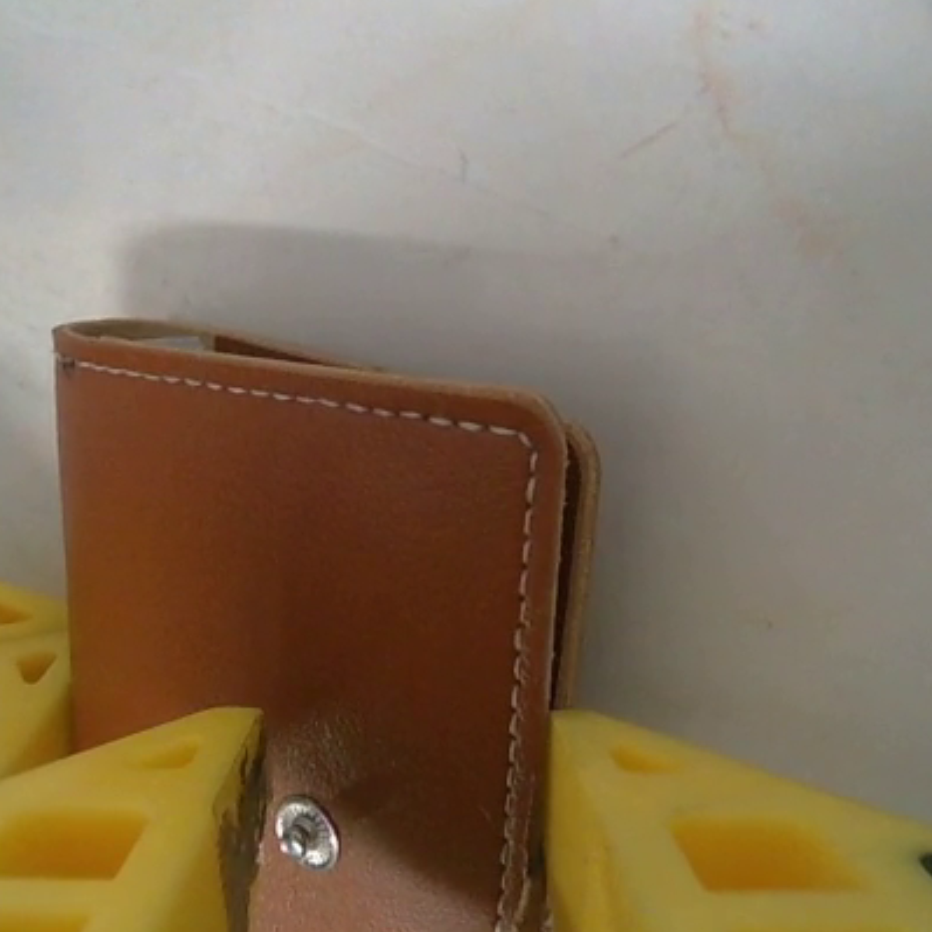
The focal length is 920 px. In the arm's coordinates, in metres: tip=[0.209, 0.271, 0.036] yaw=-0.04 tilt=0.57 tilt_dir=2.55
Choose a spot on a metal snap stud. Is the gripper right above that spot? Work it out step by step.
Metal snap stud: at (304, 830)
Where the gripper would land: (410, 744)
Offset right in the picture ≈ -0.013 m
Offset up in the picture ≈ -0.016 m
Picture right, in the arm's axes = (cos(yaw), sin(yaw)) = (cos(-0.04), sin(-0.04)) = (0.999, -0.040)
Picture up, in the arm's axes = (-sin(yaw), cos(yaw)) = (0.040, 0.999)
Move = offset right × picture right + offset up × picture up = -0.013 × (0.999, -0.040) + (-0.016) × (0.040, 0.999) = (-0.014, -0.015) m
New position = tip + move = (0.209, 0.271) + (-0.014, -0.015) = (0.195, 0.256) m
Length of the move = √((-0.014)² + (-0.015)²) = 0.021 m
Lined up (within 0.02 m)? 0.021 ≥ 0.02, so no
